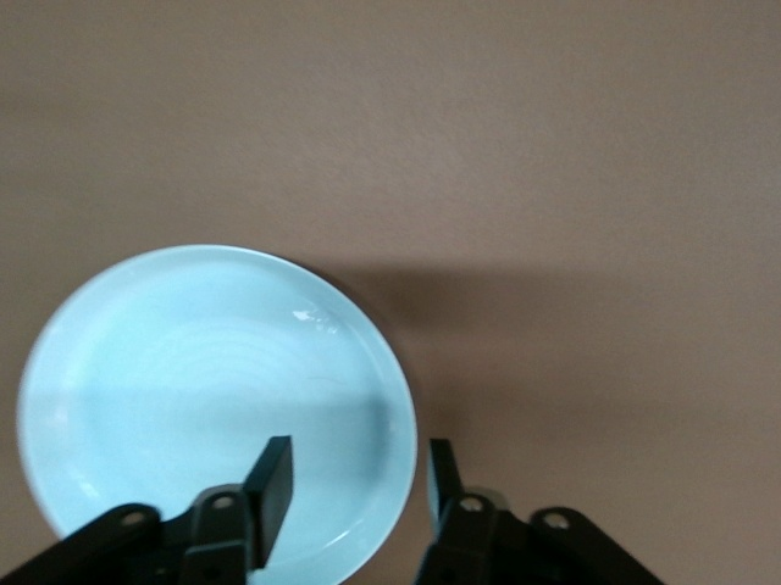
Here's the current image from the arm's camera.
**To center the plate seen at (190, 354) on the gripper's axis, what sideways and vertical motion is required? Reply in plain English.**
Move the gripper 9.0 cm left and 2.2 cm up.

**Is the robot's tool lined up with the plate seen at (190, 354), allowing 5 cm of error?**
no

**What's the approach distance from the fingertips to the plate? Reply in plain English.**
7.5 cm forward.

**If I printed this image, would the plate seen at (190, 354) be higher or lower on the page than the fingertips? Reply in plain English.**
In the image, the plate seen at (190, 354) appears higher than the fingertips.

